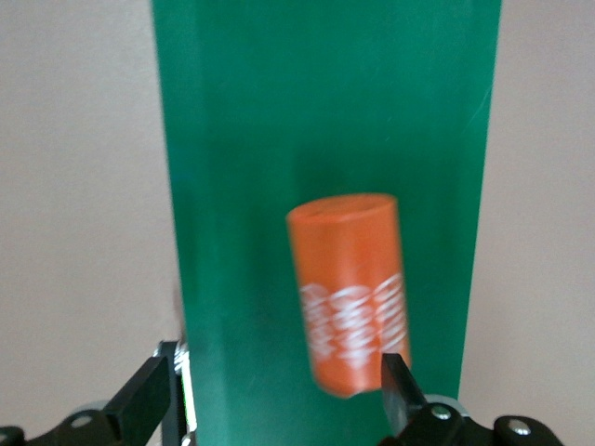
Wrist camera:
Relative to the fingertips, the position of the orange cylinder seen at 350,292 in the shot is higher.
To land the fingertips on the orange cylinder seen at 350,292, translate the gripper 32 mm right, 34 mm up and 5 mm back.
